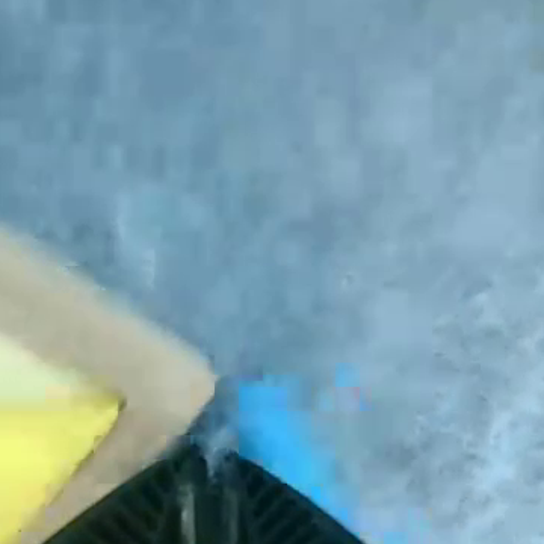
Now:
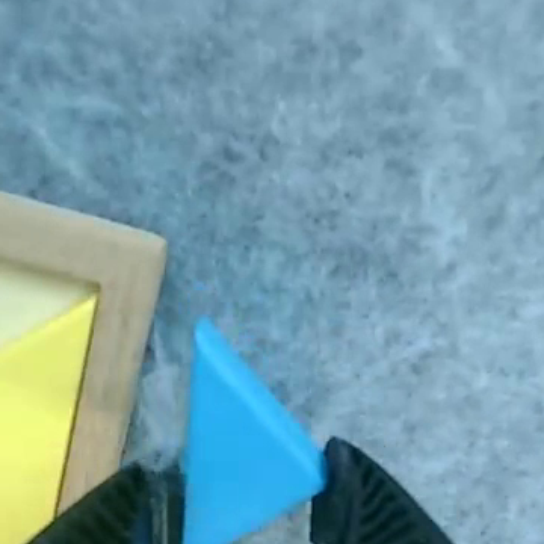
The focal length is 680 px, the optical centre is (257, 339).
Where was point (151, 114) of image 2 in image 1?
[248, 240]
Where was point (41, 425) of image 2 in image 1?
[8, 510]
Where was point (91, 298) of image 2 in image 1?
[113, 407]
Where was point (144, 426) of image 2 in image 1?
hidden
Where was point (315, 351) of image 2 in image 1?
hidden
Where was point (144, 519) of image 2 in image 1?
on the gripper
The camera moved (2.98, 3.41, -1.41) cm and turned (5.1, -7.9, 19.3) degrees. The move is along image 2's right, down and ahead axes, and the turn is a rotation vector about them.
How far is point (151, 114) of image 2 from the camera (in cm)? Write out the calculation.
Match in image 1: (248, 240)
Lens distortion: small
Without the rotation = (248, 240) rotated by (-5.1, 7.9, -19.3) degrees = (318, 293)
Shift in y = 293 - 114 = 179 px
Pixels from centre = 293 - 339 = -46 px
Depth = (focal length × move down - pixels from centre × move ahead) / shift = (680 × 3.41 - (-46) × (-1.41)) / 179 = (2318.8 - 64.86) / 179 = 2253.94 / 179 = 12.6 cm
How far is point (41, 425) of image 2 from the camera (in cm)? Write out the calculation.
Match in image 1: (8, 510)
Lens distortion: small
Without the rotation = (8, 510) rotated by (-5.1, 7.9, -19.3) degrees = (181, 626)
Shift in y = 626 - 425 = 201 px
Pixels from centre = 626 - 339 = 287 px
Depth = (focal length × move down - pixels from centre × move ahead) / shift = (680 × 3.41 - 287 × (-1.41)) / 201 = (2318.8 - (-404.67)) / 201 = 2723.47 / 201 = 13.5 cm
